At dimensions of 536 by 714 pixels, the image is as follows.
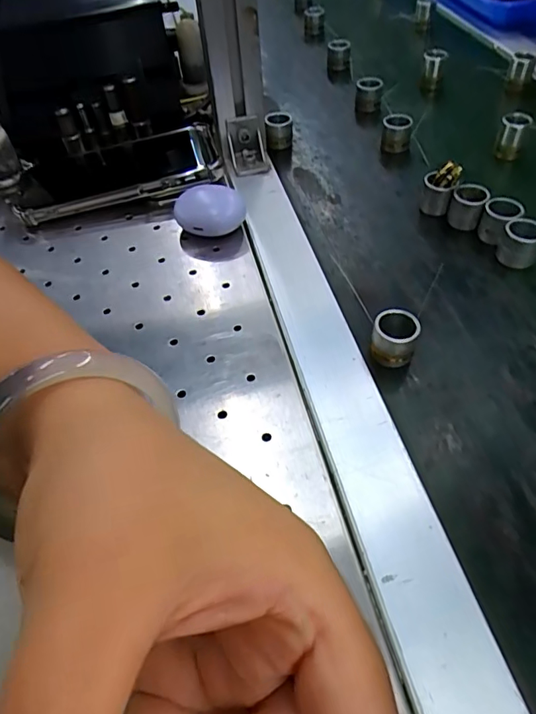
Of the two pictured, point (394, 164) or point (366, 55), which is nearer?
point (394, 164)

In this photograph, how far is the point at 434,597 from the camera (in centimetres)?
20.0

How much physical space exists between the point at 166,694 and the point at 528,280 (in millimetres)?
313

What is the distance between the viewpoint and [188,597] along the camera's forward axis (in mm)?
108

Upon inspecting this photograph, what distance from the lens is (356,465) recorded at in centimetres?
24.2

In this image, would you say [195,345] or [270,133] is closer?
[195,345]

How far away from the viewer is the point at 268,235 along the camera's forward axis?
0.359 meters

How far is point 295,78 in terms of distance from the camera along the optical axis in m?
0.510

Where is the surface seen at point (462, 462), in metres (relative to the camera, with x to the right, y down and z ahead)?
(0.097, 0.053, 0.244)

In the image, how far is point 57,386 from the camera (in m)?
0.151

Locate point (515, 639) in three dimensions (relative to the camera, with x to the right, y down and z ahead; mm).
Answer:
(97, 111, 191)

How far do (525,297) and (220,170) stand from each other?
0.804ft

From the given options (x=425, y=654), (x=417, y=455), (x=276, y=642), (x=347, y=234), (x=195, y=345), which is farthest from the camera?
(x=347, y=234)

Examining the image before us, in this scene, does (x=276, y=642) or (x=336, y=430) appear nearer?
(x=276, y=642)

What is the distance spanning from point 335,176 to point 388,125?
6.4 cm

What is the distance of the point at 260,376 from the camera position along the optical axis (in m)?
0.279

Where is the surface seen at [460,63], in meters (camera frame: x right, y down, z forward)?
(0.219, -0.333, 0.554)

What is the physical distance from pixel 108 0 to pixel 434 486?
0.409 metres

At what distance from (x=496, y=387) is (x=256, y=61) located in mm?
293

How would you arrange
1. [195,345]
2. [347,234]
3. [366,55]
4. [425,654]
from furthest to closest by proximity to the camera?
1. [366,55]
2. [347,234]
3. [195,345]
4. [425,654]

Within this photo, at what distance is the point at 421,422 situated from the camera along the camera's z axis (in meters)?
0.258

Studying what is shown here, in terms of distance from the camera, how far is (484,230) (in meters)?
0.345

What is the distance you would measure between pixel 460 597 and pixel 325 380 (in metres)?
0.123
